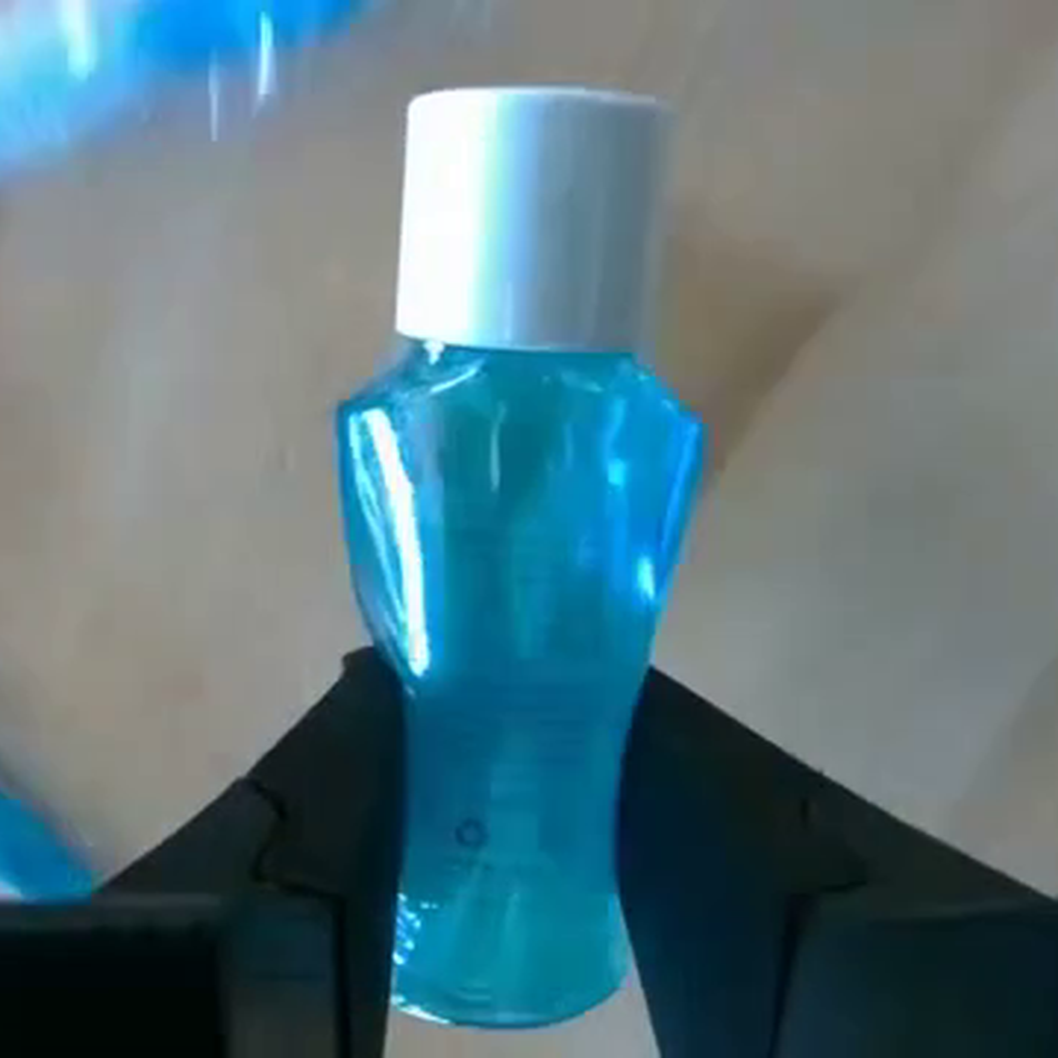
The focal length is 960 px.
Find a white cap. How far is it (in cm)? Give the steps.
Pixel: (533, 224)
Edge pixels: (402, 208), (660, 227)
Apparent size = sqrt((660 - 402)^2 + (227 - 208)^2) = 259 px
Physical size: about 2.2 cm
Distance from the camera = focal length * physical size / apparent size = 960 * 2.2 / 259 = 8.2 cm
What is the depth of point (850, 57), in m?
0.12
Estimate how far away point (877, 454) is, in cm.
12.8
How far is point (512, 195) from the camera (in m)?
0.07
